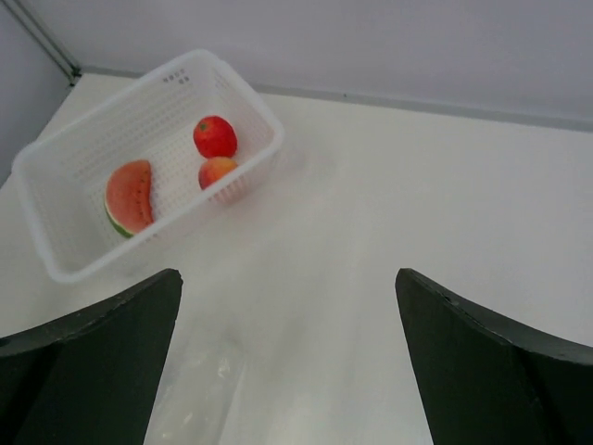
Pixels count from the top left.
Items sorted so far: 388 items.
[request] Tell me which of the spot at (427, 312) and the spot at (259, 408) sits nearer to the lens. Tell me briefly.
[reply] The spot at (427, 312) is nearer.
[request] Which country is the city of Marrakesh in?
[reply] Marrakesh is in Morocco.
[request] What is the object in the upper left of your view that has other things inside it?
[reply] It is a white plastic basket.
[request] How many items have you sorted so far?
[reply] I have sorted 388 items so far.
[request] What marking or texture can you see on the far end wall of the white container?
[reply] There is a small group of slots or dark marks near the rim.
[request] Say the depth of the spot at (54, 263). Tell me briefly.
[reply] It's roughly 43.8 cm from the lens.
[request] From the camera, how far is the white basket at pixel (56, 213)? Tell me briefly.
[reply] 51.6 cm, roughly.
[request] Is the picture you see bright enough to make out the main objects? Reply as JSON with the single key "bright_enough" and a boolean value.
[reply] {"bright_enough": true}
